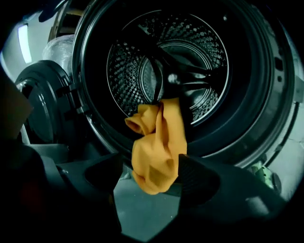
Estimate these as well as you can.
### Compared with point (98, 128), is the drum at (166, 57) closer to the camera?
No

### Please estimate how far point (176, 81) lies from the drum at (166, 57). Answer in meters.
Estimated: 0.178 m.

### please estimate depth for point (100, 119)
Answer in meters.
That's 0.180 m.

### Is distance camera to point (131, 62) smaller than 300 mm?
No

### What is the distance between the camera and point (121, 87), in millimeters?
395 mm or so.

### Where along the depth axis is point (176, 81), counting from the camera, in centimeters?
45.5 cm from the camera.

